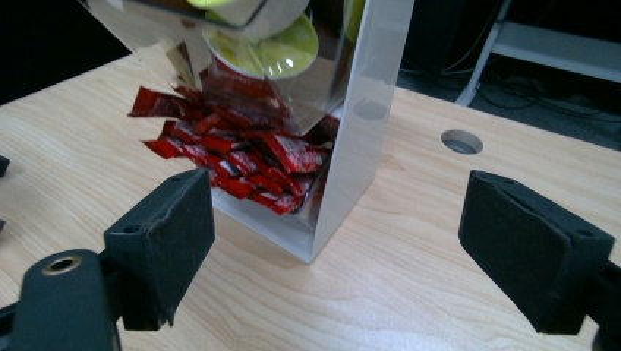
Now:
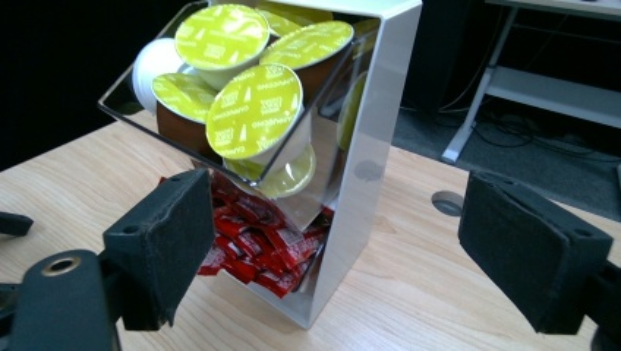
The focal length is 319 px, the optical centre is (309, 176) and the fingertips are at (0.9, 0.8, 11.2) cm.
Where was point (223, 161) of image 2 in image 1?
[204, 15]
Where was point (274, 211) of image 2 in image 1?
[270, 111]
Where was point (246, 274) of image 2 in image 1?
[241, 191]
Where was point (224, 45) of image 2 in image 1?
out of view
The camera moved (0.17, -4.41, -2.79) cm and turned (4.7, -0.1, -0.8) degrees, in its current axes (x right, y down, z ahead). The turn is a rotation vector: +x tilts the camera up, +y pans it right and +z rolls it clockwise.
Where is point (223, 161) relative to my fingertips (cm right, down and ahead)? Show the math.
Match in image 1: (204, 15)
Lens distortion: small
With the camera's turn undone = (204, 15) rotated by (-4.7, 0.1, 0.8) degrees = (210, 45)
Shift in y = 45 - 161 = -116 px
Pixels from centre = 45 - 176 = -131 px
Depth = (focal length * move down - pixels from centre * move ahead) / shift = (319 * (-4.41) - (-131) * (-2.79)) / (-116) = (-1406.79 - 365.49) / (-116) = -1772.28 / (-116) = 15.3 cm
Right of the camera = (x - centre x) * depth / focal length = (223 - 309) * 15.3 / 319 = -4.1 cm
Down from the camera = (y - centre y) * depth / focal length = (161 - 176) * 15.3 / 319 = -0.7 cm
From the fingertips = (right, down, depth) - fingertips = (-4.1, -0.7, 15.3) - (0.9, 0.8, 11.2) = (-5.0, -1.5, 4.1) cm
Between the fingers? no
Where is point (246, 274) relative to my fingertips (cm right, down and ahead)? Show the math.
Match in image 1: (241, 191)
Lens distortion: small
With the camera's turn undone = (241, 191) rotated by (-4.7, 0.1, 0.8) degrees = (241, 216)
Shift in y = 216 - 274 = -58 px
Pixels from centre = 216 - 176 = 40 px
Depth = (focal length * move down - pixels from centre * move ahead) / shift = (319 * (-4.41) - 40 * (-2.79)) / (-58) = (-1406.79 - (-111.6)) / (-58) = -1295.19 / (-58) = 22.3 cm
Right of the camera = (x - centre x) * depth / focal length = (246 - 309) * 22.3 / 319 = -4.4 cm
Down from the camera = (y - centre y) * depth / focal length = (274 - 176) * 22.3 / 319 = 6.9 cm
From the fingertips = (right, down, depth) - fingertips = (-4.4, 6.9, 22.3) - (0.9, 0.8, 11.2) = (-5.3, 6.1, 11.1) cm
Between the fingers? no
